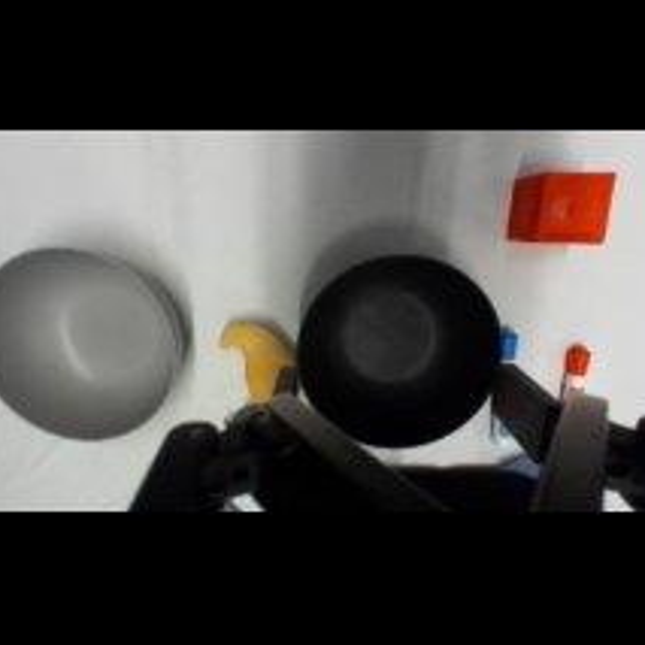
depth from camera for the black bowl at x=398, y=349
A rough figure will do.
Approximately 36 cm

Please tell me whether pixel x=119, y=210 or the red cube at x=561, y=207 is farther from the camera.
Pixel x=119, y=210

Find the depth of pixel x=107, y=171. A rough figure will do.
Approximately 34 cm

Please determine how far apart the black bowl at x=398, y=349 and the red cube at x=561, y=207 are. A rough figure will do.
Approximately 18 cm

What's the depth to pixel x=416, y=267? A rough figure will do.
Approximately 31 cm

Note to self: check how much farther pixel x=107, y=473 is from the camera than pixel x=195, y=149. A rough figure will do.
Approximately 7 cm

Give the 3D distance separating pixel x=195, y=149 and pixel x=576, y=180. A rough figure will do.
Approximately 32 cm

